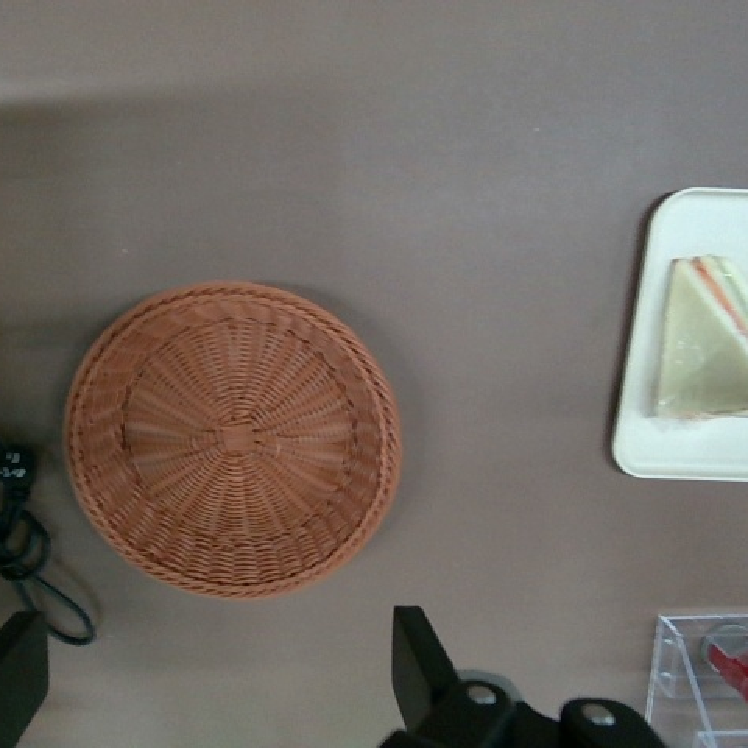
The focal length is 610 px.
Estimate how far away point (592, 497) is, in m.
0.591
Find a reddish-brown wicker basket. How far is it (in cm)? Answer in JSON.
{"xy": [232, 438], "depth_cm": 56.7}
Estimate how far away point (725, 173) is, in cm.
51.5
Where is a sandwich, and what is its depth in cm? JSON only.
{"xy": [722, 338], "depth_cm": 54.5}
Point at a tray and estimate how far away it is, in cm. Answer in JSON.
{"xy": [716, 451], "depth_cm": 57.4}
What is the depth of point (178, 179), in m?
0.523
